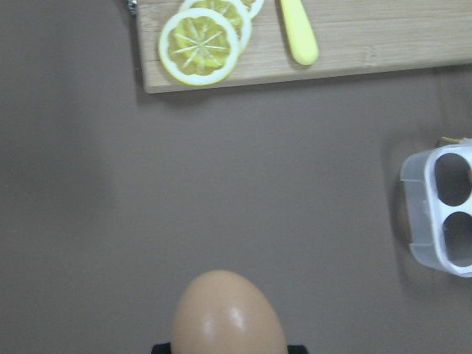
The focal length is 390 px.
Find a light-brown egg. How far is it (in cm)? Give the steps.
Position in the image: (225, 316)
Endpoints: (176, 312), (274, 312)
Apparent size = 274 − 176 = 98 px
True size ≈ 3.7 cm
Distance = focal length × true size / apparent size = 390 × 3.7 / 98 = 14.7 cm
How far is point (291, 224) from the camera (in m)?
0.311
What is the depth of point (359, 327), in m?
0.310
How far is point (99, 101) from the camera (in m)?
0.295
